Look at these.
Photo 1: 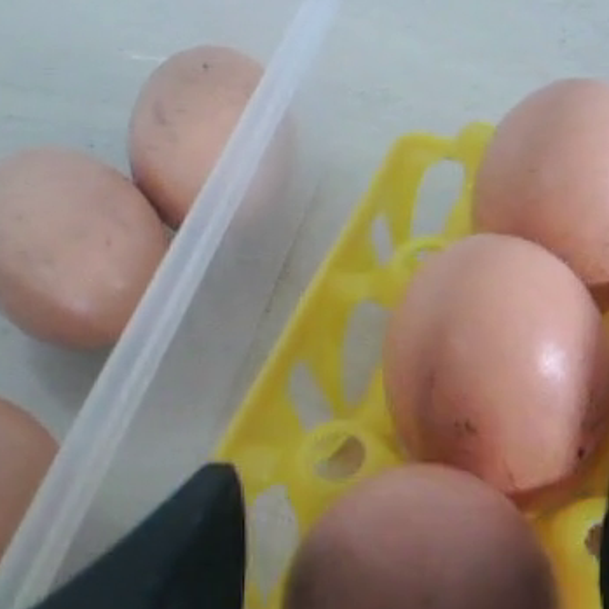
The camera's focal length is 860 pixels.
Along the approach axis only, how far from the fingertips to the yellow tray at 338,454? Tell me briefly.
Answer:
0.028 m ahead.
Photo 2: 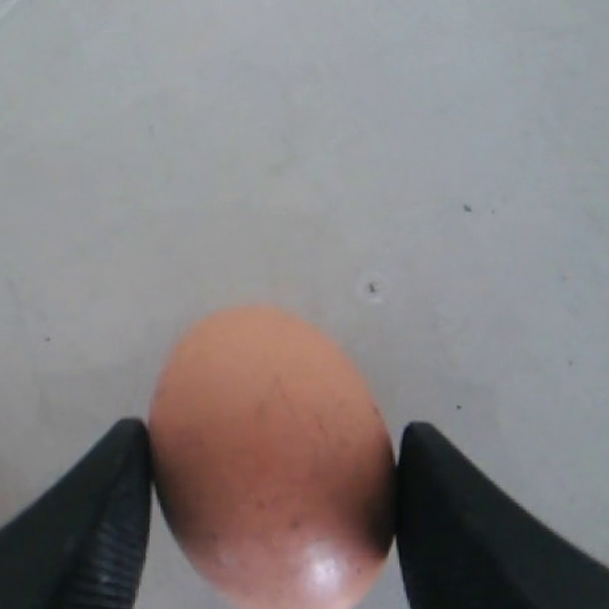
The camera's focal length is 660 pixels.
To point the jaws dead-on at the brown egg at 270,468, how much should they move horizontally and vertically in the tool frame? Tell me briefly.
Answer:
Shift 0.001 m to the left and 0.009 m up.
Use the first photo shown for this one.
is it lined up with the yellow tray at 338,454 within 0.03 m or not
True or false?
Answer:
true
